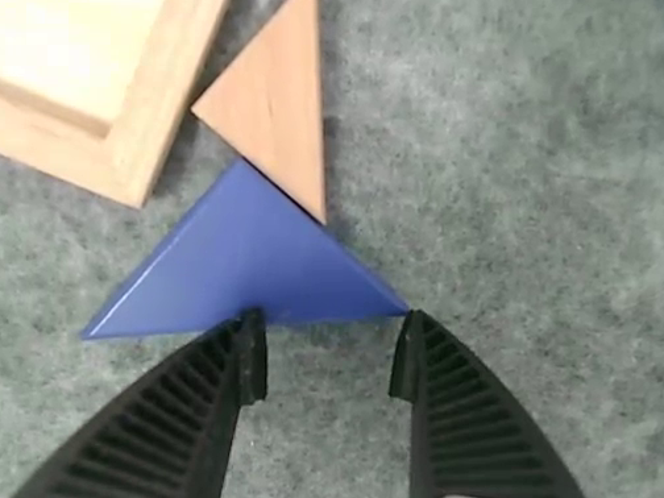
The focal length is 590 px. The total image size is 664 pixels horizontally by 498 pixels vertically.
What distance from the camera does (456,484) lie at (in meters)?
0.083

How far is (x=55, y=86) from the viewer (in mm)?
113

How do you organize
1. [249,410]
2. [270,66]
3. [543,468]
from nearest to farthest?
[543,468] → [270,66] → [249,410]

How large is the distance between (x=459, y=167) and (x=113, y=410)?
0.271 feet

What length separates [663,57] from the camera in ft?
0.426

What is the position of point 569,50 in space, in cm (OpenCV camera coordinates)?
(5.0, -4.2, 12.7)

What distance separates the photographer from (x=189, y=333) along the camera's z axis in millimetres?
125

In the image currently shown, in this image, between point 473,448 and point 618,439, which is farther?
point 618,439

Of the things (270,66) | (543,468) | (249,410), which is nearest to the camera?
(543,468)

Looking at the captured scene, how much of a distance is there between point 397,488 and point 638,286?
7.1cm

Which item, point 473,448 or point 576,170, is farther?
point 576,170

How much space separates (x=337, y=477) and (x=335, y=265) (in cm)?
5.1

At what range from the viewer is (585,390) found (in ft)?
0.460

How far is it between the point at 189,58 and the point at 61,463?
0.073 meters

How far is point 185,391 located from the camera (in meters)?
0.097

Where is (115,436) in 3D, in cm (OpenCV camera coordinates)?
(-3.1, 2.7, 8.6)

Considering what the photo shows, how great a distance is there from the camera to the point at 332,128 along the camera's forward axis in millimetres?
123

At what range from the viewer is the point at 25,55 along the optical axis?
0.366 ft

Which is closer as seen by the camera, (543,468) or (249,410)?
(543,468)

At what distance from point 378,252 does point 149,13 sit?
2.62 inches

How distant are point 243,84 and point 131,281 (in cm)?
4.3

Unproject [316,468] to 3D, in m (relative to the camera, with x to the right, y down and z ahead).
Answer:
(-0.003, 0.049, 0.135)

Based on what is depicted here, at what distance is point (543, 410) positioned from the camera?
13.9cm
